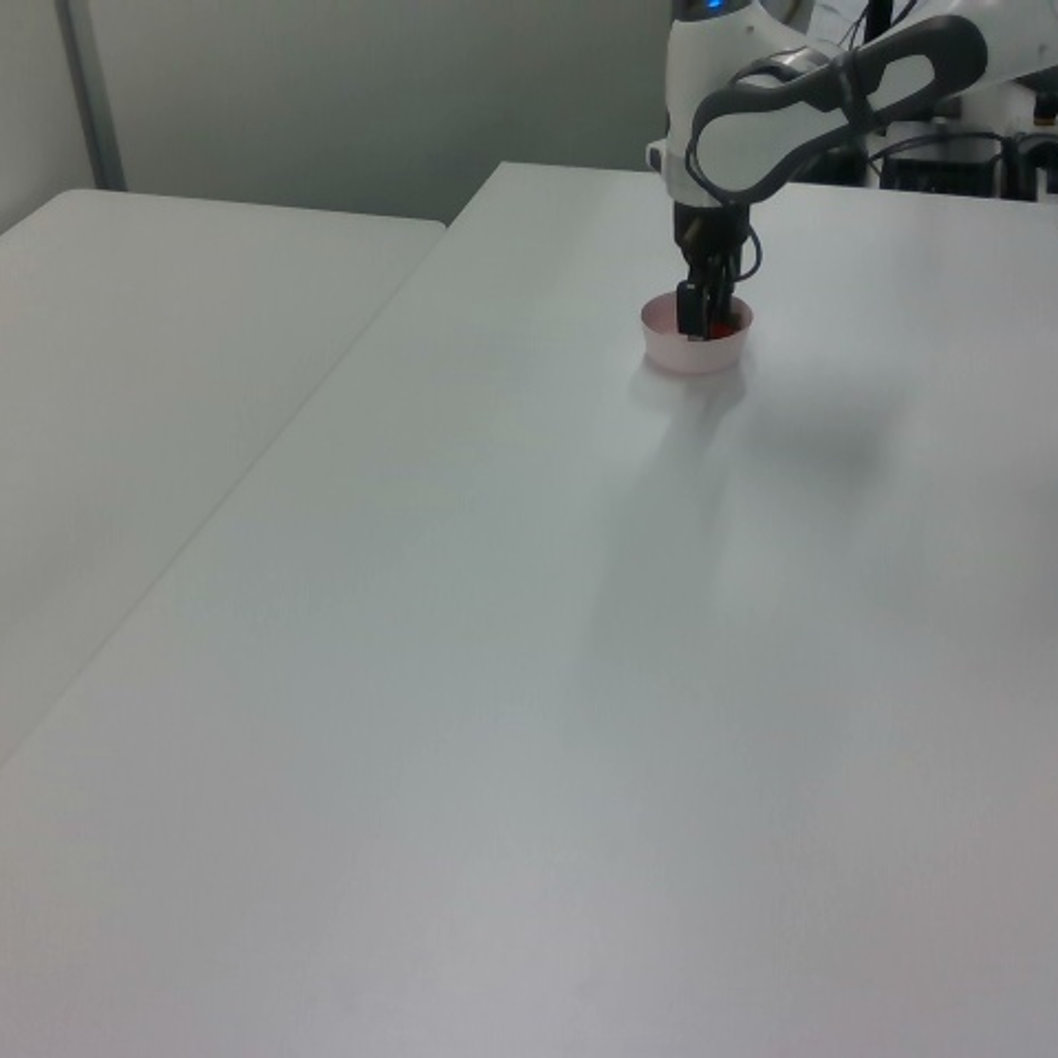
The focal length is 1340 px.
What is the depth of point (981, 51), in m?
1.003
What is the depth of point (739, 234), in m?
1.319
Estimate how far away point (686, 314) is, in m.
1.344
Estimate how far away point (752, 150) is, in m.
1.121
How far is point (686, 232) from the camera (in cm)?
132.4
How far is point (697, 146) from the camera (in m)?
1.158
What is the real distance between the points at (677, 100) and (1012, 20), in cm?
31.8
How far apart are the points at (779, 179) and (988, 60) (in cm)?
18.6
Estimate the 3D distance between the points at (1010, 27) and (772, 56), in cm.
23.2
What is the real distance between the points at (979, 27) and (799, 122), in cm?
14.9
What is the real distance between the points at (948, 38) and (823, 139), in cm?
12.1
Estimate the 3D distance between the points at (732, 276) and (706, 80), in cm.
24.1
